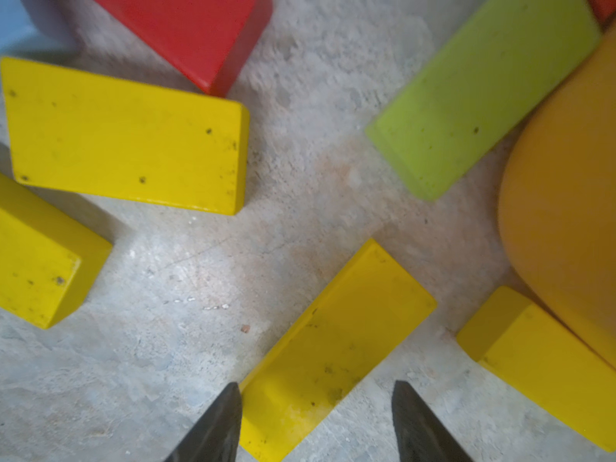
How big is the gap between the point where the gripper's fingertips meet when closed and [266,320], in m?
0.032

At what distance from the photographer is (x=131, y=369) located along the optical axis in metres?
0.108

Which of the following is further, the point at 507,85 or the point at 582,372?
the point at 582,372

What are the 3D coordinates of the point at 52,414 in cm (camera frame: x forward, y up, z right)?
(11.2, -7.4, -11.0)

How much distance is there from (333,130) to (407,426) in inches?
3.56

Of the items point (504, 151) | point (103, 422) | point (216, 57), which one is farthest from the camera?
point (103, 422)

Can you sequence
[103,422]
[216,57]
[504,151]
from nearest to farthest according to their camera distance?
[216,57]
[504,151]
[103,422]

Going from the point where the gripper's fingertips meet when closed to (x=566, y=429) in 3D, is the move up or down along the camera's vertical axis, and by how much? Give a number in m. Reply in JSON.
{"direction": "down", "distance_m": 0.040}

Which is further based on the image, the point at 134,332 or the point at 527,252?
the point at 134,332

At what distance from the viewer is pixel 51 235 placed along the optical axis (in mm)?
82

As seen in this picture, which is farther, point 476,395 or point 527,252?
point 476,395

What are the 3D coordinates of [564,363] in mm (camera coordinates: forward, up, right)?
(96, -49, 101)

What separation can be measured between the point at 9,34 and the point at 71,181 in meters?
0.033

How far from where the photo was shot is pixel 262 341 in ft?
0.348

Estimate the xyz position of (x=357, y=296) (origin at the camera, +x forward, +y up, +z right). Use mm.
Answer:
(87, -21, 17)

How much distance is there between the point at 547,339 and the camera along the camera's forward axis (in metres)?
0.094

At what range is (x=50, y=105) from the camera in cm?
7.2

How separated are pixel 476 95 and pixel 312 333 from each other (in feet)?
0.277

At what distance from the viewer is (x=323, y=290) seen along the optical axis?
0.095 meters

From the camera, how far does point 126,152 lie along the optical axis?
0.245 ft

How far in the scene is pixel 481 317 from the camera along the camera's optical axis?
10.3cm

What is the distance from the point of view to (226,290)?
10.0cm

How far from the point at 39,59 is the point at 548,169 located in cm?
14.4

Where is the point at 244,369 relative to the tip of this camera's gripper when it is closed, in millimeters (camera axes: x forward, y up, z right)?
(17, 0, -31)

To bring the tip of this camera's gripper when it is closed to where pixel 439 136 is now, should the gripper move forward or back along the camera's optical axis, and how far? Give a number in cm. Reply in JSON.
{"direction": "back", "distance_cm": 1.7}

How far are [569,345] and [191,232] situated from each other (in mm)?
149

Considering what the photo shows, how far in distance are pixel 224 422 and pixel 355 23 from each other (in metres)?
0.118
